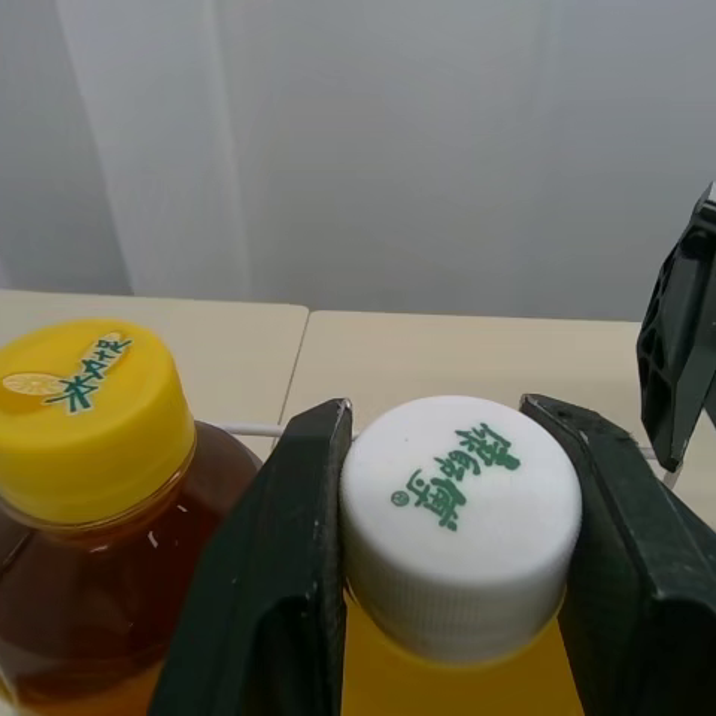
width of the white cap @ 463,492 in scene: 2.9 cm
